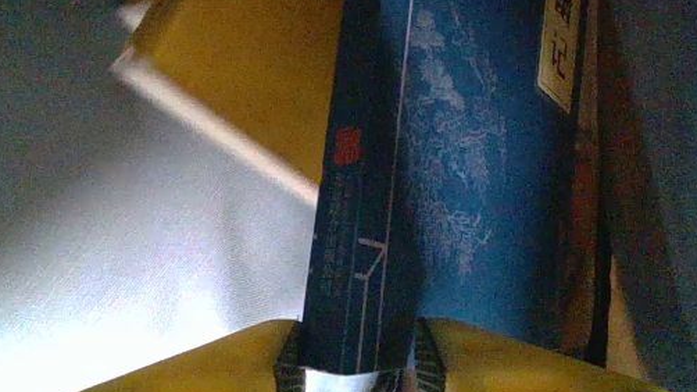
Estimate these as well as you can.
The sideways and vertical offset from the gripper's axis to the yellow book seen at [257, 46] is 21 millimetres to the left and 42 millimetres up.
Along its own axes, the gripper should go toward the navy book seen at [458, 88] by 21 millimetres to the right and 32 millimetres up.
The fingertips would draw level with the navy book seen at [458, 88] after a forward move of 40 millimetres.
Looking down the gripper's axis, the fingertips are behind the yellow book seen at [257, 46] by 35 millimetres.
